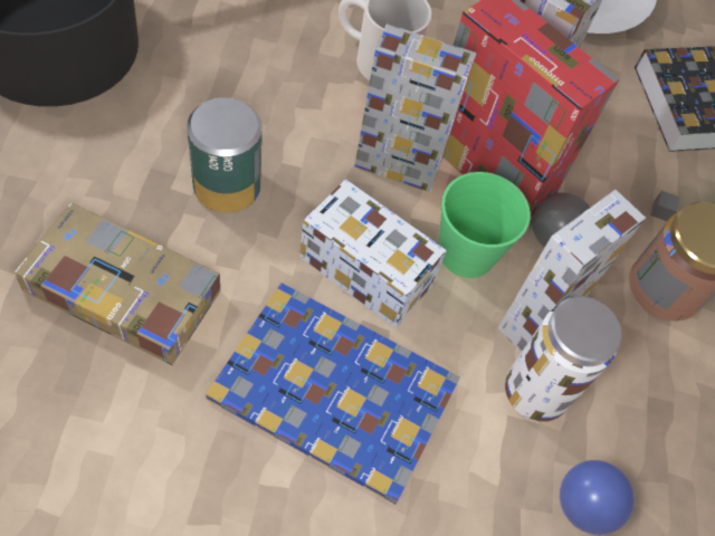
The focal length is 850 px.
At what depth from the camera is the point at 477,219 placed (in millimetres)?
928

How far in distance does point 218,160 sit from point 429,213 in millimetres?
251

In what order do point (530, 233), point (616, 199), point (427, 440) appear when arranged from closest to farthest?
point (616, 199)
point (427, 440)
point (530, 233)

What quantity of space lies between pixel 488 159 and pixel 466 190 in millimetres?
60

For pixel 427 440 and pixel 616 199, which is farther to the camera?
pixel 427 440

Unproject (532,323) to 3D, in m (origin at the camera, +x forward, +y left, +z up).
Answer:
(0.829, -0.171, -0.054)

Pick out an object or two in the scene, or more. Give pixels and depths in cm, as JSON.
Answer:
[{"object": "box", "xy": [120, 283], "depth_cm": 82.4}, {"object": "can", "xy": [225, 154], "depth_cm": 82.9}]

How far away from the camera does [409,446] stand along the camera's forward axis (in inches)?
31.55

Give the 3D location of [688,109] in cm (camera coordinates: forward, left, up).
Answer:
(102.6, -40.2, 19.2)

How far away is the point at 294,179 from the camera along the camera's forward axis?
3.129 feet

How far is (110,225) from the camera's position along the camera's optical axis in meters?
0.854

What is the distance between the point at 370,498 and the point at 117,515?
22.7cm

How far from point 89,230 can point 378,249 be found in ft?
0.948

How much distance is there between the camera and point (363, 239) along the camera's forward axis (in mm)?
836

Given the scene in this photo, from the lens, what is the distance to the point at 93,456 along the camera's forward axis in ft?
2.551

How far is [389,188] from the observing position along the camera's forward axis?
3.156 feet

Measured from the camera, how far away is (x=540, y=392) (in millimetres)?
784

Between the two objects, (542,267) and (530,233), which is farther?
(530,233)
